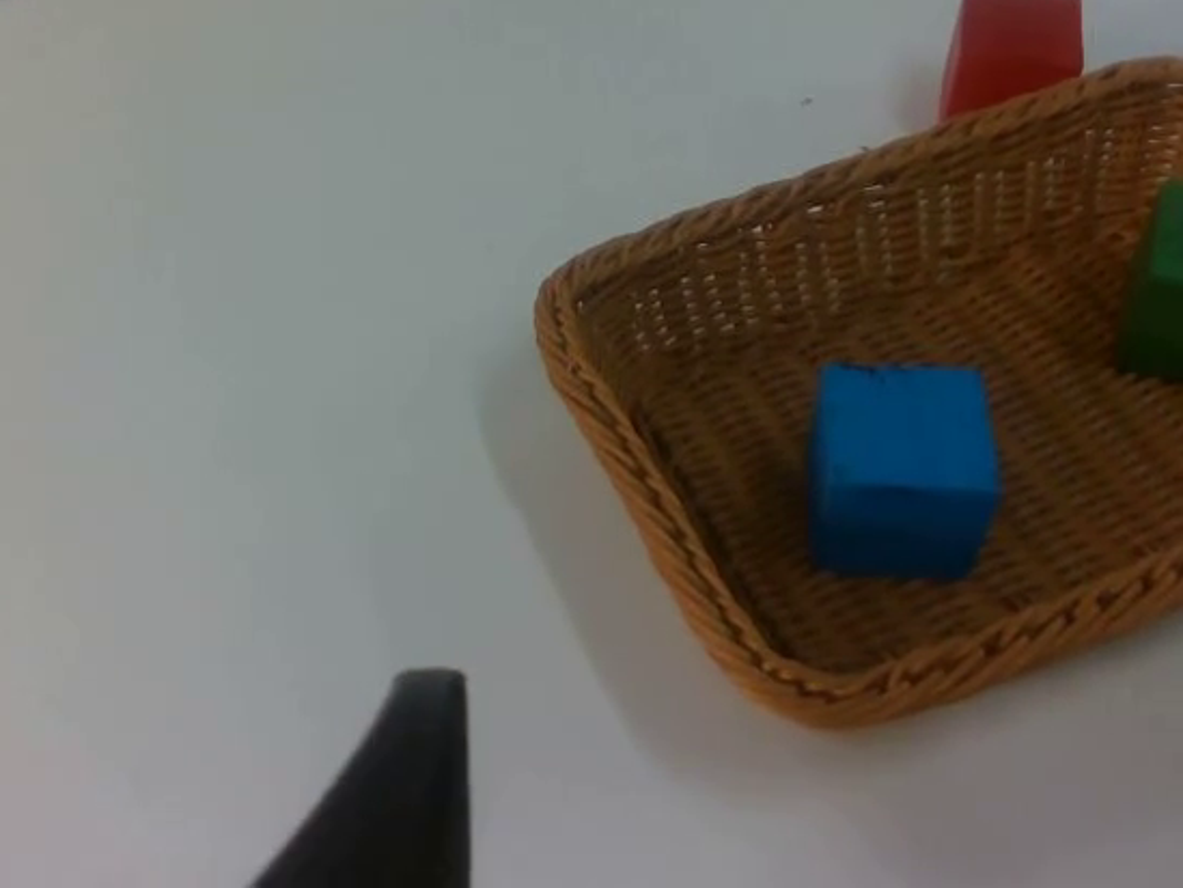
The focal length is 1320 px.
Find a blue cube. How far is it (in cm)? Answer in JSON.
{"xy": [903, 468], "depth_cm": 40.3}
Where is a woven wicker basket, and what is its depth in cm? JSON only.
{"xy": [602, 373], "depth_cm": 44.4}
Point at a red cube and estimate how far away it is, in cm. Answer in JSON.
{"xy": [1011, 48], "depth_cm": 54.6}
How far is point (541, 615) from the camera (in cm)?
44.7
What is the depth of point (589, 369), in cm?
43.0
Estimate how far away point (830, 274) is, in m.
0.498
